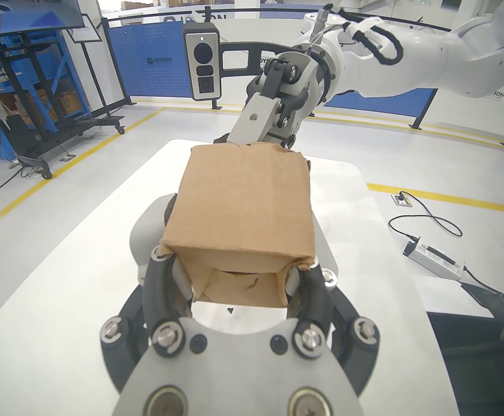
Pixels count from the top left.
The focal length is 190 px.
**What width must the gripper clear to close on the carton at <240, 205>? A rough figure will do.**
7 centimetres

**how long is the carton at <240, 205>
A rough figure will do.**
10 centimetres

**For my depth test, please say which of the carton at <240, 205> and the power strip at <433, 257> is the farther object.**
the power strip

